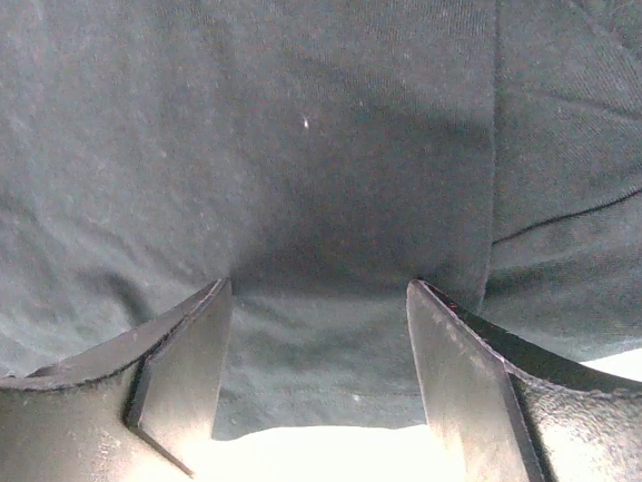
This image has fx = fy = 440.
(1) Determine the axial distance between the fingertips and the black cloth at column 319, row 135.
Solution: About 1.8 cm.
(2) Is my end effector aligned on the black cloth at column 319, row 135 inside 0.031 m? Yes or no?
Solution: no
